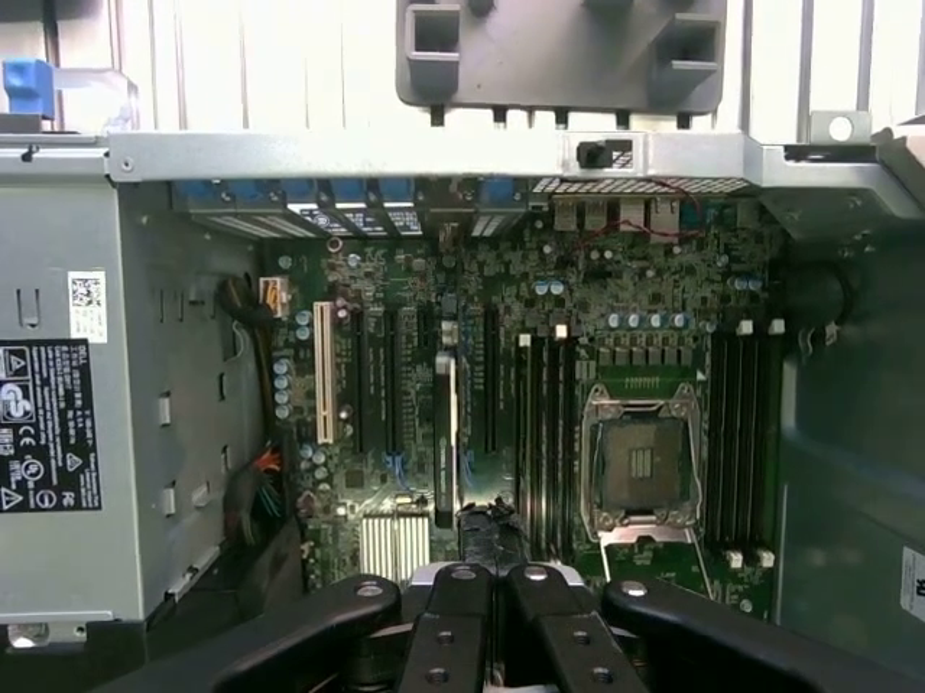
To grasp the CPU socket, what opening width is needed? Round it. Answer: ~7 cm
